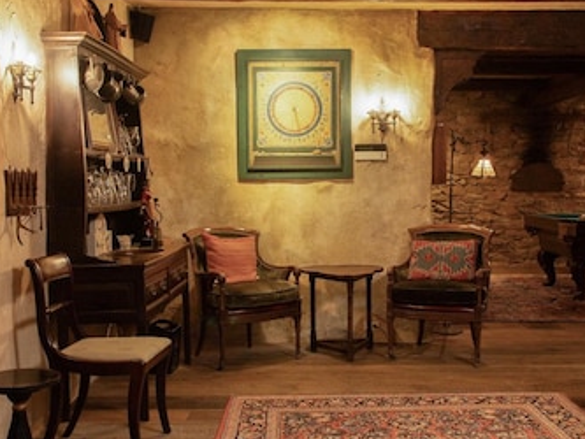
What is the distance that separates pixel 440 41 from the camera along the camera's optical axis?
5.99 meters

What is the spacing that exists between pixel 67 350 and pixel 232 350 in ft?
7.64

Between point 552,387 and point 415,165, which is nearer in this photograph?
point 552,387

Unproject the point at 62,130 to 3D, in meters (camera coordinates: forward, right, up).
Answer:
(4.14, -1.30, 0.51)

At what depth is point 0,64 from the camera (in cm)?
352

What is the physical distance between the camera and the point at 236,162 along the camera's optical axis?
609cm

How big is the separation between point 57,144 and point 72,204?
0.35 meters

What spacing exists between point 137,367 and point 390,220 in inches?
123

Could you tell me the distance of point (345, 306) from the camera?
6.09 m

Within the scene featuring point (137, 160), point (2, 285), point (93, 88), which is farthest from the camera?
point (137, 160)

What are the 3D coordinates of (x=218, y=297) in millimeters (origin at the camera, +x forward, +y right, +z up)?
(5302, -531, -564)

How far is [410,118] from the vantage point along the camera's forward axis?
20.0 feet

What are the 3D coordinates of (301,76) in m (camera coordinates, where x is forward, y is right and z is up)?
(6.02, 0.08, 1.21)

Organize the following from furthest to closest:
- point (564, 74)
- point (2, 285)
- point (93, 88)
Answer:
point (564, 74)
point (93, 88)
point (2, 285)

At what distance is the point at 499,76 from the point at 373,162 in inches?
156

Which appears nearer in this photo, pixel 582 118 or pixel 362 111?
pixel 362 111

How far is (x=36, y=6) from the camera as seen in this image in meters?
4.03

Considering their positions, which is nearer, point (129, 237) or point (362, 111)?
point (129, 237)

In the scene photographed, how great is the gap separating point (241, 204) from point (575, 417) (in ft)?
10.3

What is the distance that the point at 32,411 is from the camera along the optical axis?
3.99m

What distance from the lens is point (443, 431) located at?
12.6 feet

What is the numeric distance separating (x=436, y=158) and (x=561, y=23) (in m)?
1.66

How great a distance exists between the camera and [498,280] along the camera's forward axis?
970 centimetres
